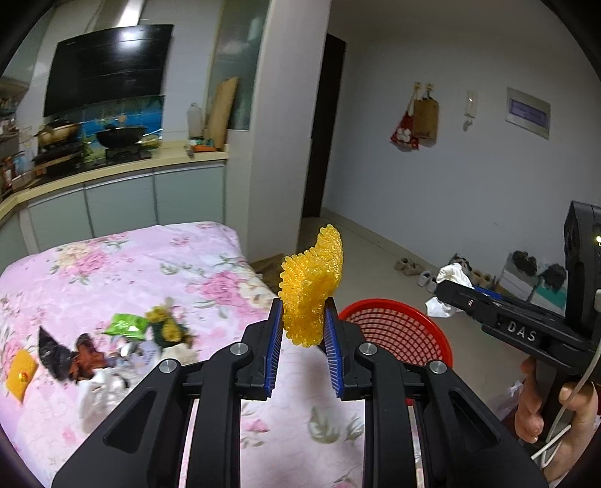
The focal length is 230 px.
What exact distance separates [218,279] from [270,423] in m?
0.24

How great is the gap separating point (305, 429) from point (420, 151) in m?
1.98

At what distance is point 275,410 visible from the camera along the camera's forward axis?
187mm

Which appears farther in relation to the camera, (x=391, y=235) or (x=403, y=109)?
(x=391, y=235)

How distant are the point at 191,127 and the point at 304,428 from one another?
164.2cm

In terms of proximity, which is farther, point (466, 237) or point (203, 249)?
point (466, 237)

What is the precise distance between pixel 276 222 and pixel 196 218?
432 mm

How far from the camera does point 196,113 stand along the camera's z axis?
1.23 meters

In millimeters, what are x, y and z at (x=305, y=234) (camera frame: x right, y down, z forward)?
(54, -144, 2149)

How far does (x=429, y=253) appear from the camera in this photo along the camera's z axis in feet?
5.82

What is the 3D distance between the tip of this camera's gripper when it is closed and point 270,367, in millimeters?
63

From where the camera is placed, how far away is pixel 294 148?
3.301 ft

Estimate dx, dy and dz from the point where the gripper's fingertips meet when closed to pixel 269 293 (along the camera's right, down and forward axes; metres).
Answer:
(-0.047, 0.034, 0.224)

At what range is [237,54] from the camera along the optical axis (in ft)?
2.80

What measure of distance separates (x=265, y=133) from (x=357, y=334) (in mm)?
968

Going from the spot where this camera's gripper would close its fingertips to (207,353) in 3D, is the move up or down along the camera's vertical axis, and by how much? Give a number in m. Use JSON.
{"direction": "down", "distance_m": 0.087}

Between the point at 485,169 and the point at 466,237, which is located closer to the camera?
the point at 485,169

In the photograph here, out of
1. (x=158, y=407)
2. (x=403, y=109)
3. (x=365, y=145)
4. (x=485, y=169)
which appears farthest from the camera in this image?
(x=365, y=145)

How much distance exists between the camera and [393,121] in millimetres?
1676

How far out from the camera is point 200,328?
265mm

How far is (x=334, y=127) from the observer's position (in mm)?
2167

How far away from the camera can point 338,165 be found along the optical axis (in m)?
2.28

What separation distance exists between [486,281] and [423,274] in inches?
20.67

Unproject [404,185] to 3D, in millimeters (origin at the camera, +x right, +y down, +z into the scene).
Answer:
(902, -551, 1802)

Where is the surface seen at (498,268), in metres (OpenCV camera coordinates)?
(1.520, 0.146, 1.283)

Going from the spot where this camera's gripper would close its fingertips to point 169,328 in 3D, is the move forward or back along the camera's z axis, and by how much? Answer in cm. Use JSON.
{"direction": "forward", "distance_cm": 7.7}

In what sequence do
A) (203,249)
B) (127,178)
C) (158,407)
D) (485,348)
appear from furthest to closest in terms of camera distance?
(485,348) > (127,178) > (203,249) > (158,407)
